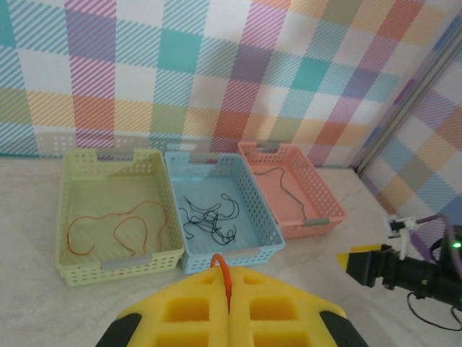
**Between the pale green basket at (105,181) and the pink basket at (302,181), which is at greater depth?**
The pink basket, by depth.

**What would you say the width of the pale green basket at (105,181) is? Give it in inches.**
Approximately 8.4 in.

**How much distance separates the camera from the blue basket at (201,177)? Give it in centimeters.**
I'd say 76.9 cm.

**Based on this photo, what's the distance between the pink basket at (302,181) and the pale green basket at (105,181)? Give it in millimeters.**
Just about 548 mm.

